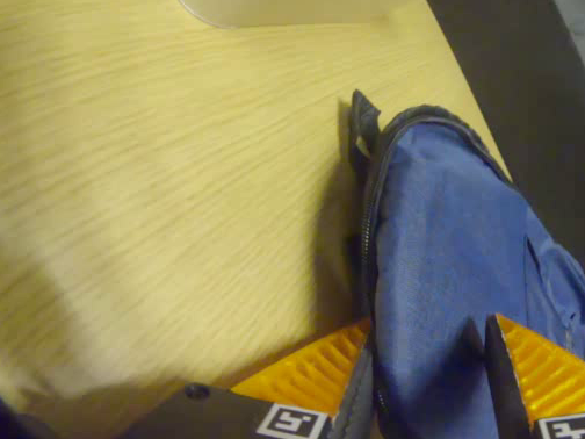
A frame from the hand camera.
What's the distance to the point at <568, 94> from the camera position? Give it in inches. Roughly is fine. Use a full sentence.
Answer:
The photo places the point at <568, 94> at a depth of 17in.
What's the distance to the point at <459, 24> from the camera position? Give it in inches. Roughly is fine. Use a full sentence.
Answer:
The photo places the point at <459, 24> at a depth of 20in.
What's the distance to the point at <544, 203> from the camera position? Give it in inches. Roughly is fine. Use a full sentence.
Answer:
The photo places the point at <544, 203> at a depth of 22in.
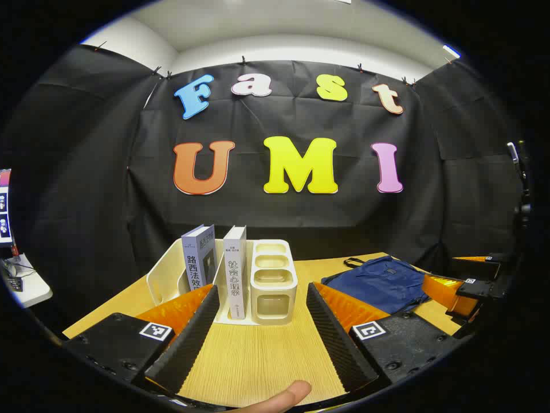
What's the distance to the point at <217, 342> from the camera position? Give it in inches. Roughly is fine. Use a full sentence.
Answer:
The photo places the point at <217, 342> at a depth of 10in.
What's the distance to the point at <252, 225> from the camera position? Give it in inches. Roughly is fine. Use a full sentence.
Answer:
The photo places the point at <252, 225> at a depth of 30in.
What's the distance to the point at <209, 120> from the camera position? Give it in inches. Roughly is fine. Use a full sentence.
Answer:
The photo places the point at <209, 120> at a depth of 29in.
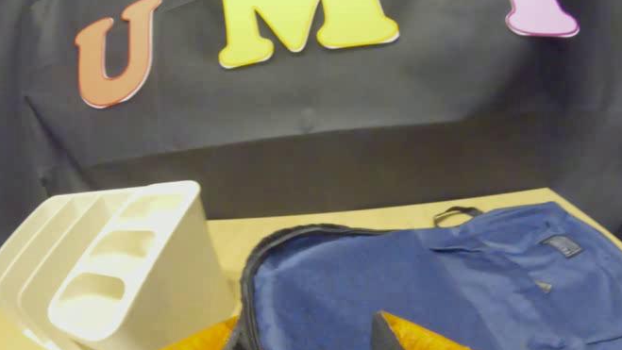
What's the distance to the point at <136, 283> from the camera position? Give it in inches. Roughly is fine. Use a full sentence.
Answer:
The photo places the point at <136, 283> at a depth of 8in.
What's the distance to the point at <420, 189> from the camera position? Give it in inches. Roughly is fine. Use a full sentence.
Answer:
The photo places the point at <420, 189> at a depth of 24in.
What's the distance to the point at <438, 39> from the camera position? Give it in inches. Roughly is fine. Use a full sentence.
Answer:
The photo places the point at <438, 39> at a depth of 19in.
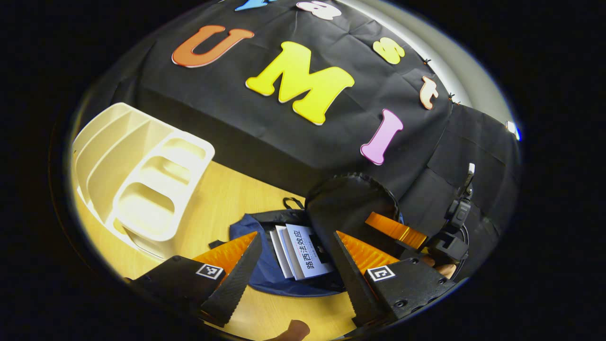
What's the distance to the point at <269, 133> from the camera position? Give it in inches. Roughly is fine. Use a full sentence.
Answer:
The photo places the point at <269, 133> at a depth of 21in.
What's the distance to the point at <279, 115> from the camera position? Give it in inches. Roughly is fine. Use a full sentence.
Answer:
The photo places the point at <279, 115> at a depth of 20in.
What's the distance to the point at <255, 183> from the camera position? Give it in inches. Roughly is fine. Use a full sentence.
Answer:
The photo places the point at <255, 183> at a depth of 23in.
